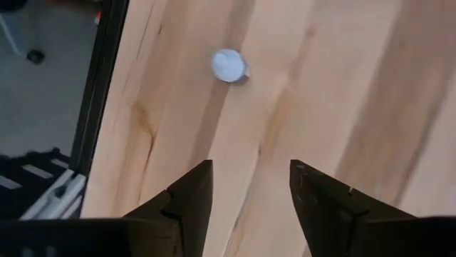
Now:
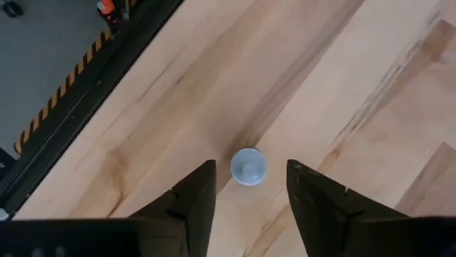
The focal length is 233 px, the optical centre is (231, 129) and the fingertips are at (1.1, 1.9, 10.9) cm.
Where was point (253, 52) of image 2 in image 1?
out of view
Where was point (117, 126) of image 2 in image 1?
[129, 87]
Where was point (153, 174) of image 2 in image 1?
[168, 110]
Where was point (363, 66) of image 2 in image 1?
out of view
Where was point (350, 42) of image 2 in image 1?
out of view
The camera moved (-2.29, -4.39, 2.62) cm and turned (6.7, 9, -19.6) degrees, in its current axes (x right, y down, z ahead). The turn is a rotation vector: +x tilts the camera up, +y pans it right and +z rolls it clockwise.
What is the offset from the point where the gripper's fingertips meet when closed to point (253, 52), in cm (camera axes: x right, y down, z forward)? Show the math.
Same point in image 1: out of view, so can't triangulate
Estimated depth ≈ 15.6 cm
Right of the camera = (x - centre x) · depth / focal length = (253 - 231) · 15.6 / 233 = 1.5 cm
Down from the camera = (y - centre y) · depth / focal length = (52 - 129) · 15.6 / 233 = -5.2 cm
From the fingertips = (right, down, depth) - fingertips = (1.5, -5.2, 15.6) - (1.1, 1.9, 10.9) = (0.4, -7.1, 4.7) cm
Between the fingers? no
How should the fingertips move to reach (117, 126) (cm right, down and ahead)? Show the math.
Same point in image 1: (129, 87)
Lens distortion: small
With the camera's turn undone = (129, 87) rotated by (-6.7, -9, 19.6) degrees = (103, 72)
Disparity in y = 72 - 126 = -54 px
Pixels from centre = 72 - 129 = -57 px
Depth = (focal length · move down - pixels from centre · move ahead) / disparity = (233 · (-4.39) - (-57) · 2.62) / (-54) = (-1022.87 - (-149.34)) / (-54) = -873.53 / (-54) = 16.2 cm
Right of the camera = (x - centre x) · depth / focal length = (117 - 231) · 16.2 / 233 = -7.9 cm
Down from the camera = (y - centre y) · depth / focal length = (126 - 129) · 16.2 / 233 = -0.2 cm
From the fingertips = (right, down, depth) - fingertips = (-7.9, -0.2, 16.2) - (1.1, 1.9, 10.9) = (-9.0, -2.1, 5.3) cm
Between the fingers? no
